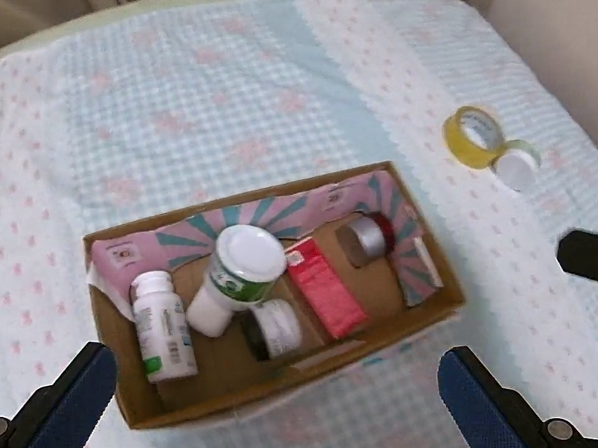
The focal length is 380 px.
Tracing a straight line with your finger from the yellow tape roll toward the white jar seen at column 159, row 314, do you move right or left?

left

If the image were displayed upside down on a monitor, which of the yellow tape roll or the white jar would a viewer see further up the screen?

the white jar

Suppose I rotate this shot 90° counterclockwise to make it portrait. Will the white jar sit lower or higher in the frame than the yellow tape roll?

lower

